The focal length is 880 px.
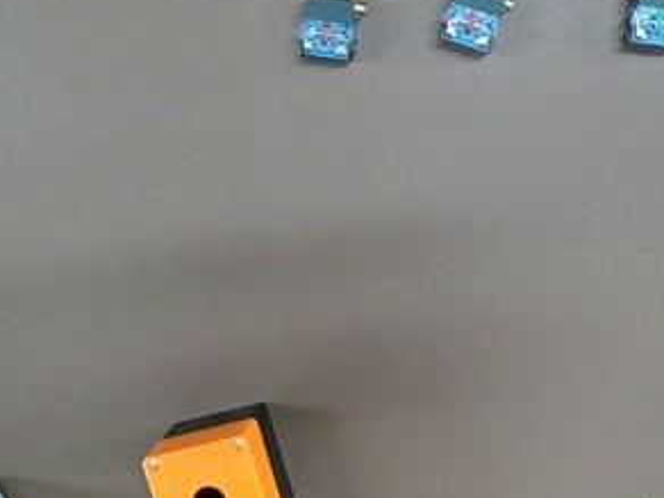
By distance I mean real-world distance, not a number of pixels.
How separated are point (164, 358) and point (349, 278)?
0.476 ft

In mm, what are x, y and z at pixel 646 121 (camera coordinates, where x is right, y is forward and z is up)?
(212, 569, 85)

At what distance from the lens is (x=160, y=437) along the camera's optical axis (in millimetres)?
662

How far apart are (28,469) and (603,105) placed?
48.9 centimetres

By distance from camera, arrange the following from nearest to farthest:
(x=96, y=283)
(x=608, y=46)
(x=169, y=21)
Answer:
(x=608, y=46) → (x=169, y=21) → (x=96, y=283)

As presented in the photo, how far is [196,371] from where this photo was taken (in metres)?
0.649

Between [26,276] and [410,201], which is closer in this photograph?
[410,201]

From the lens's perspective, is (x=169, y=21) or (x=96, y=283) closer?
(x=169, y=21)

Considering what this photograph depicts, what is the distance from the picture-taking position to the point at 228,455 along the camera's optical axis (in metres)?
0.591

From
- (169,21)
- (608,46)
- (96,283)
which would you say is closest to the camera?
(608,46)

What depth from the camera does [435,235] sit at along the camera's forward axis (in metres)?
0.605

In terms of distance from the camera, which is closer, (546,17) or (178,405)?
(546,17)

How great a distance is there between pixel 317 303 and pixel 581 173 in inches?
8.03

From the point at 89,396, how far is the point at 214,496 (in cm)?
12.6

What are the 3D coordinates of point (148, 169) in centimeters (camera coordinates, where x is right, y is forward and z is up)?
(-12.5, 62.7, 5.6)

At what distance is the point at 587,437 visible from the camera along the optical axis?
2.018ft

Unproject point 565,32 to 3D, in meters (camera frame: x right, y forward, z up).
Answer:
(0.155, 0.567, 0.144)

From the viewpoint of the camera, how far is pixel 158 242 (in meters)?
0.636

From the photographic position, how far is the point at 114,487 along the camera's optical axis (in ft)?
2.212

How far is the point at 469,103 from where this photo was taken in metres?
0.585

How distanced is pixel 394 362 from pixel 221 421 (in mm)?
128

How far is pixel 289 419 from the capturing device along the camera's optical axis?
25.40 inches

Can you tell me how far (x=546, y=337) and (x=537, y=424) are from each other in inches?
2.51
